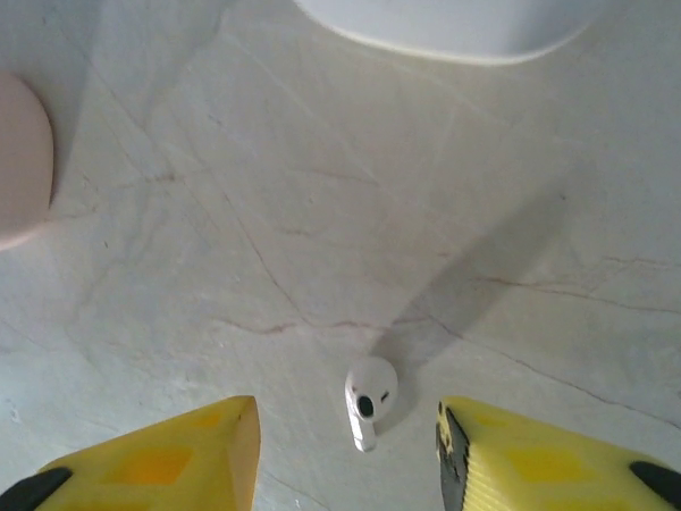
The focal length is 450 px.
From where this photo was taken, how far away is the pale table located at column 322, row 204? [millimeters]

114 mm.

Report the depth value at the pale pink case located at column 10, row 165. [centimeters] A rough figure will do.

13 cm.

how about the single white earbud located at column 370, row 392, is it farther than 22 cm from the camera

No.

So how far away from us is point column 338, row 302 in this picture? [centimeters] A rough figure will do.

12 cm.

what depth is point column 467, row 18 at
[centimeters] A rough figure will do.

7 cm.

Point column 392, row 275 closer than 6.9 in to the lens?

Yes.

